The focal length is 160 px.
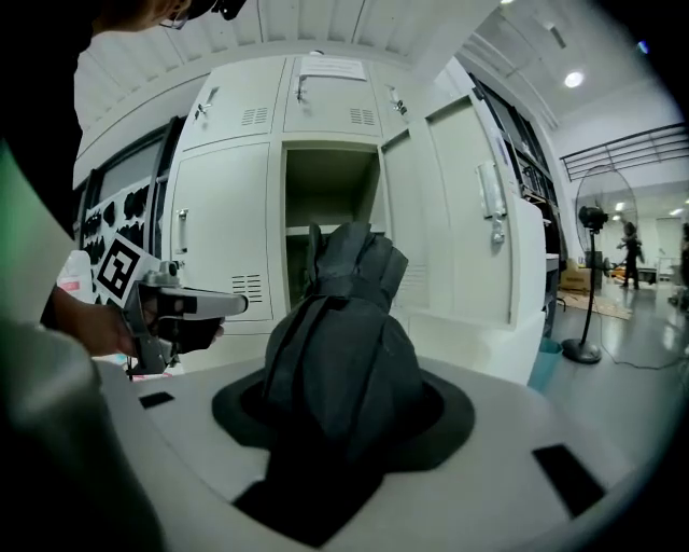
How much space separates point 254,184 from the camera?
1.012 ft

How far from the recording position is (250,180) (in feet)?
1.002

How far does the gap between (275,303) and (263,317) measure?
1.67 inches

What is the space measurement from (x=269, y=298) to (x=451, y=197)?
1.331ft

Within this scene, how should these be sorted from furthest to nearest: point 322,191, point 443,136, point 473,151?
point 322,191
point 443,136
point 473,151

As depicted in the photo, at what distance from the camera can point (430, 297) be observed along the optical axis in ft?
0.960

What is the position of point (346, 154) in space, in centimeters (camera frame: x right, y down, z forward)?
(0.3, -33.3, 39.9)

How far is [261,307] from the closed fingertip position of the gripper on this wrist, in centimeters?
27.9

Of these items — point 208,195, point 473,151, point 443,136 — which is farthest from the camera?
point 208,195

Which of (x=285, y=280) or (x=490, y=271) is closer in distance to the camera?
(x=490, y=271)

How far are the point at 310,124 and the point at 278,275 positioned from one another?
15.09 inches

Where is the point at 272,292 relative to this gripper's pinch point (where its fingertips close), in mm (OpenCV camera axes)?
(-146, -11, 220)

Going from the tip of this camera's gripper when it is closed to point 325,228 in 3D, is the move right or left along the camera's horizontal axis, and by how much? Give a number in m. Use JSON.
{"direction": "left", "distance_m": 0.041}

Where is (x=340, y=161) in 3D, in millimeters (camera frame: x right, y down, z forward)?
(-13, -335, 431)

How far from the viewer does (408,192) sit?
0.322 meters

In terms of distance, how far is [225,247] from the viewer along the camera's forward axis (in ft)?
1.000

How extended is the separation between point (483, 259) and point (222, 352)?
0.570m

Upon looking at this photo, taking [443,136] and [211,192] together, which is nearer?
[443,136]

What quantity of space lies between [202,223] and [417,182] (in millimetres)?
479

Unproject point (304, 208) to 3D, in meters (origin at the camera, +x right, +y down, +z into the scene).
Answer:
(-0.183, -0.288, 0.687)

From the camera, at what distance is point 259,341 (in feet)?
1.071

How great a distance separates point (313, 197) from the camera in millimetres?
691

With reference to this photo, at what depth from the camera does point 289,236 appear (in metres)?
0.382

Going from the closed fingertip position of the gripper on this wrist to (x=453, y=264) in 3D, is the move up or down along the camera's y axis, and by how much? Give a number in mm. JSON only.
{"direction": "up", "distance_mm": 68}

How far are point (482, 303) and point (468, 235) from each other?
11.5 cm

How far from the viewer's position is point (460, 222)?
240 mm
